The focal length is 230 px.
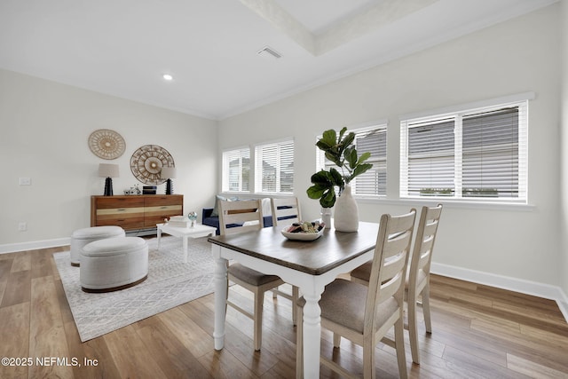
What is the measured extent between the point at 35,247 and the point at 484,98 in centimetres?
652

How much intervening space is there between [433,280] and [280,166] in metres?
3.06

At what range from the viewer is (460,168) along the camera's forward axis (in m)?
2.67

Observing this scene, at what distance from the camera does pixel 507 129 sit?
2428 millimetres

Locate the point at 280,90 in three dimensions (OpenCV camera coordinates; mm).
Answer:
(-58, -1845, 4340)

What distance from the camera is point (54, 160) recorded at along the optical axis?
154 inches

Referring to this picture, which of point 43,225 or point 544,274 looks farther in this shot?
point 43,225

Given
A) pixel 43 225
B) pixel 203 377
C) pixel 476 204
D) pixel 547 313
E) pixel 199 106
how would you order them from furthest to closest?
pixel 199 106 → pixel 43 225 → pixel 476 204 → pixel 547 313 → pixel 203 377

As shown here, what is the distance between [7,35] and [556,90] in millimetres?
5919

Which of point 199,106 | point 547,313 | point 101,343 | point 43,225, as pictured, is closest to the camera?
point 101,343

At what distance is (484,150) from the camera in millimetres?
2541

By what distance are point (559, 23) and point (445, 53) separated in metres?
0.87

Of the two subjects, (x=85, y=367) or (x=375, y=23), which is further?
(x=375, y=23)

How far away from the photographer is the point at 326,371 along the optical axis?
1.35 metres

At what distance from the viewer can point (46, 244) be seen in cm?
385

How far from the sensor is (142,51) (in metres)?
3.12

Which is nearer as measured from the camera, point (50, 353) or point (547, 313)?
point (50, 353)

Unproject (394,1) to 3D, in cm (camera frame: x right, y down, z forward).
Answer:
(115, -196, 244)

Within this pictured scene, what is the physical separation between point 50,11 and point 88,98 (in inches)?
83.6

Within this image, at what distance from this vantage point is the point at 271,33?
2.71 m

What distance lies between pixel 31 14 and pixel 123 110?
2.22 metres

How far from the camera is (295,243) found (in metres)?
1.38

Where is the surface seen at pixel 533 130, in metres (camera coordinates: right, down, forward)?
(2.40, -0.56, 2.25)
